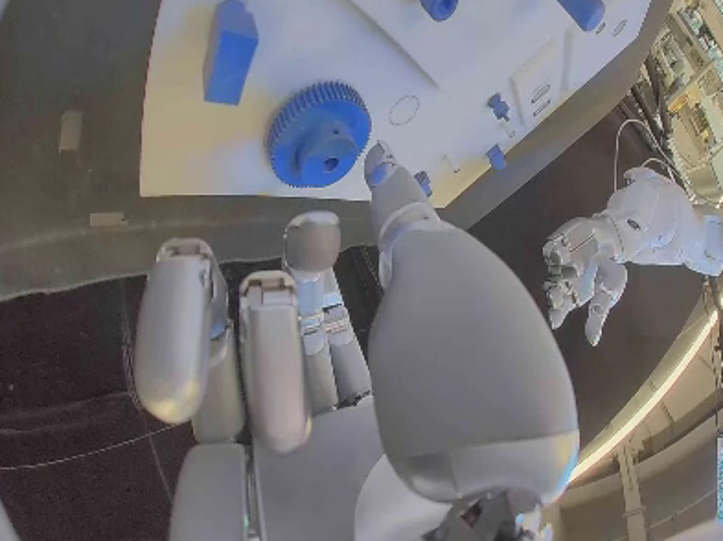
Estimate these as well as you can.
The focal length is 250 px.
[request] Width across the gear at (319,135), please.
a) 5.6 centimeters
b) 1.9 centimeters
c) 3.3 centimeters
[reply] a
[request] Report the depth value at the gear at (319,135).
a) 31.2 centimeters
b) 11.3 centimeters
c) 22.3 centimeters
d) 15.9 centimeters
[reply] b
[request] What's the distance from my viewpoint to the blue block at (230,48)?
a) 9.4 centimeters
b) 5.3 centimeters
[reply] b
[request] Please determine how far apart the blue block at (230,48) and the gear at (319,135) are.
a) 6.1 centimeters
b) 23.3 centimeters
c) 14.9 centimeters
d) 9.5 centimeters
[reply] a
